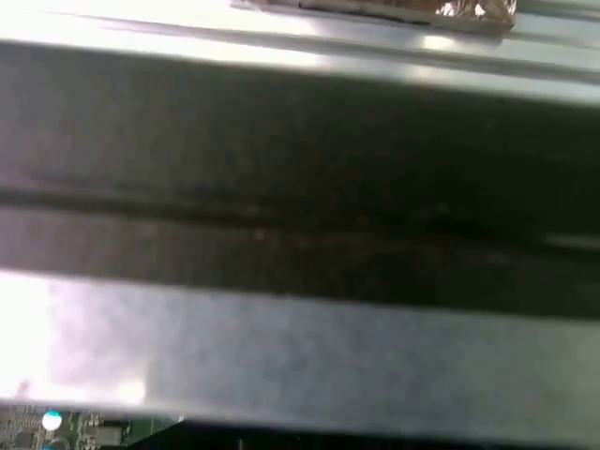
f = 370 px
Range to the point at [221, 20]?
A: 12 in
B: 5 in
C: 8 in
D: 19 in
C
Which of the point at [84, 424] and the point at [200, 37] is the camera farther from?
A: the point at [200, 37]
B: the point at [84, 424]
A
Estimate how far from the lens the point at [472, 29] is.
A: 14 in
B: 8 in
B
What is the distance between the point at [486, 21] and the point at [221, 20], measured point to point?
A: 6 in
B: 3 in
A
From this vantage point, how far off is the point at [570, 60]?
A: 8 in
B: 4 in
A
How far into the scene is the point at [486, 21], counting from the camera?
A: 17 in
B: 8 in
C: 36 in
B
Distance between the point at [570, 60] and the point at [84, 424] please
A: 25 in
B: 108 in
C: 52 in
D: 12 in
D
